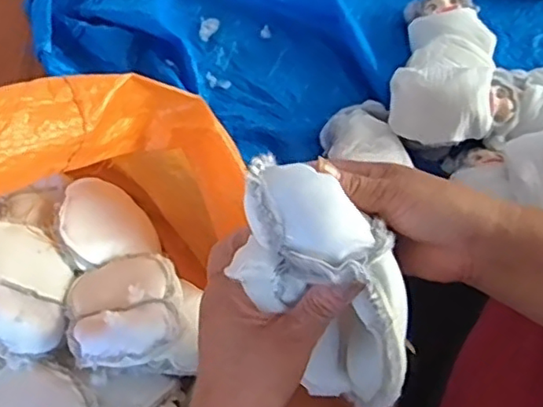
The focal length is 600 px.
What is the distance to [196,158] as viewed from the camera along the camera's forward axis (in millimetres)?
837

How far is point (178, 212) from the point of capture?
2.955 feet

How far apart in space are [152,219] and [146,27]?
0.320m

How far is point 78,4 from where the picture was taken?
1043 mm

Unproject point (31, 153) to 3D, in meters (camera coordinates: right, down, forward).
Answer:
(-0.247, -0.051, 0.601)

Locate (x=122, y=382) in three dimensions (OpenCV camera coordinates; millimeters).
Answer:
(-180, 215, 704)

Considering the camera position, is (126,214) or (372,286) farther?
(126,214)

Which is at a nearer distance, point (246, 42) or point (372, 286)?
point (372, 286)

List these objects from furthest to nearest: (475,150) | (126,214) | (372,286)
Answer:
(475,150)
(126,214)
(372,286)

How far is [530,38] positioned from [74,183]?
80.2cm

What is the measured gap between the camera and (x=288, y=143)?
0.968 m

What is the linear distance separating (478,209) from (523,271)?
4.8 cm

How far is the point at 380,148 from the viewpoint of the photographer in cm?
93.8

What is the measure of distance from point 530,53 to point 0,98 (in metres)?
0.877

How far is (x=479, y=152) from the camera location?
0.961 meters

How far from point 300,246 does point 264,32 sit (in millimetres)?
793

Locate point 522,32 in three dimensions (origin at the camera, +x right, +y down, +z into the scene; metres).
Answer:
(0.422, -0.290, 1.102)

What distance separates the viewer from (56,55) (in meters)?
0.990

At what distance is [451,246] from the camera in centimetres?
40.3

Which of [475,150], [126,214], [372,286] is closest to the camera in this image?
[372,286]

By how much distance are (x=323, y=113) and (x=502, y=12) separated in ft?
1.230

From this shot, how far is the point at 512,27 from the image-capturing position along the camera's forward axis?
3.624ft
